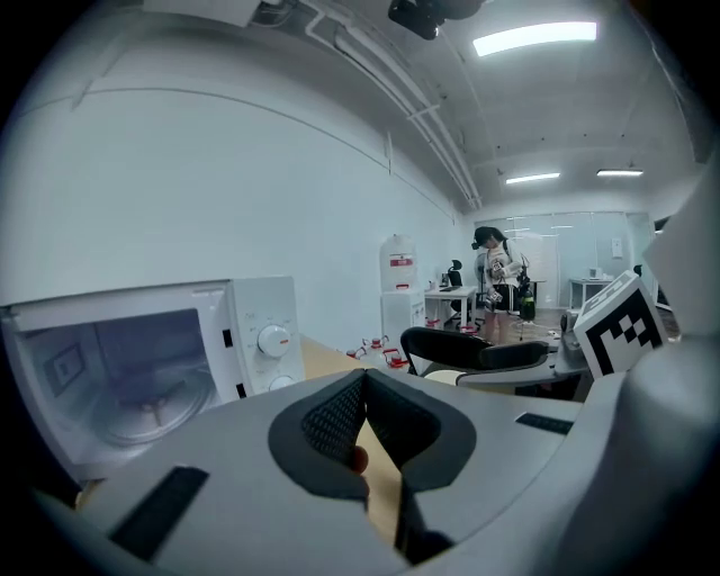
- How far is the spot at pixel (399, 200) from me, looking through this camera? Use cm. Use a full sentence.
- Measured from the camera, the spot at pixel (399, 200) is 178.1 centimetres away.
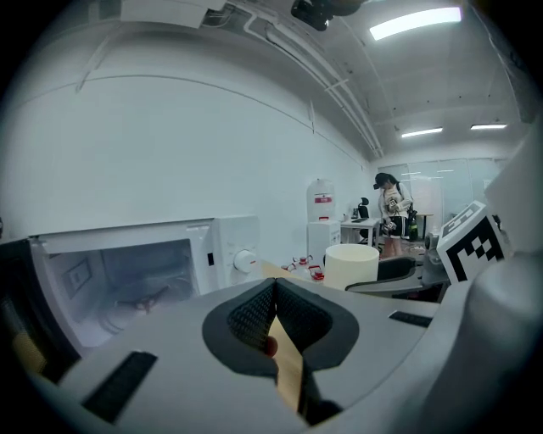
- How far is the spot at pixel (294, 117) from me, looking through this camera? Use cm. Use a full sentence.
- Measured from the camera, the spot at pixel (294, 117) is 136.8 centimetres away.
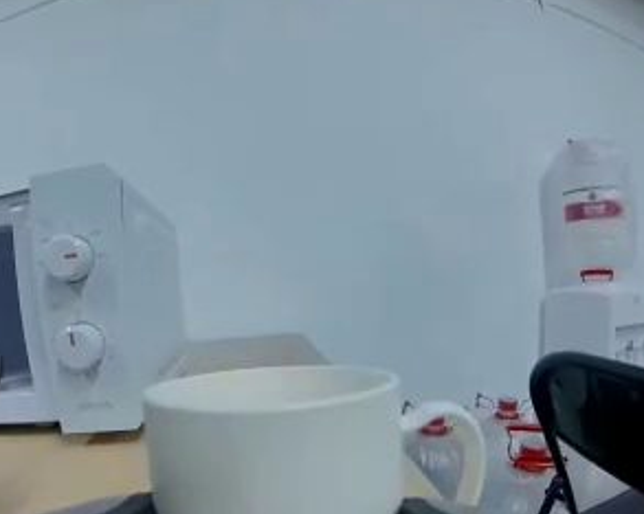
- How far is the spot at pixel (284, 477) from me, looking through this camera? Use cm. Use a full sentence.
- Measured from the camera, the spot at pixel (284, 477) is 5.5 centimetres away.
